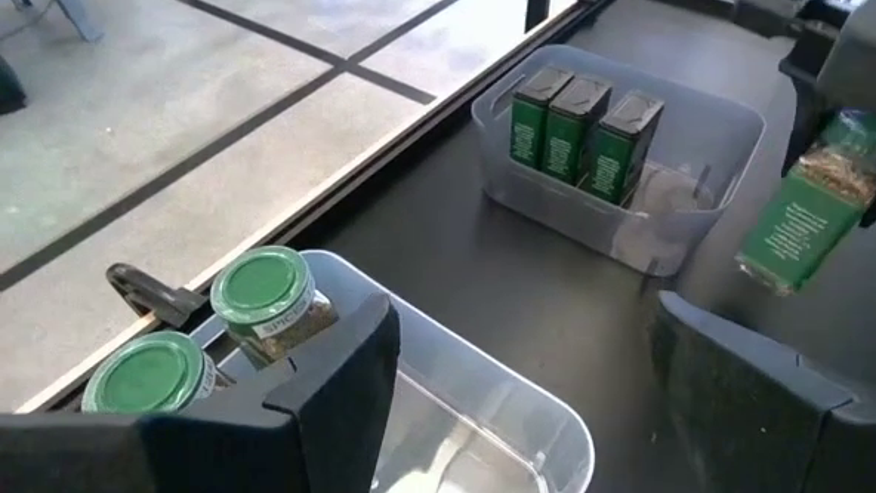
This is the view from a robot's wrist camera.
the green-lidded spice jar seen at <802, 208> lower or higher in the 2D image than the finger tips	Higher.
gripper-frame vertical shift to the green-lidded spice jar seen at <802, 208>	Down by 2.1 centimeters.
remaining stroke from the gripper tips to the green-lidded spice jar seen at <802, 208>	16.0 centimeters.
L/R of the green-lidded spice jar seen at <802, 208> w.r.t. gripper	Right.
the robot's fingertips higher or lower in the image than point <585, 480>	Higher.
